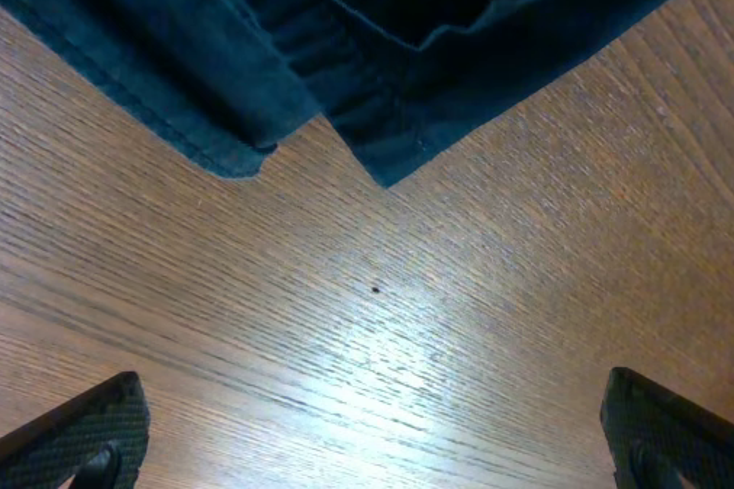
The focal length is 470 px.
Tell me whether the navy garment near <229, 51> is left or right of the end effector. Left.
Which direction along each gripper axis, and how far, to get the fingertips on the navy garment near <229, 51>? 2.8 cm left, 6.3 cm up, 2.5 cm forward.
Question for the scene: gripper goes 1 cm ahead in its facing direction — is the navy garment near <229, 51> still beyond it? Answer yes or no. Yes.
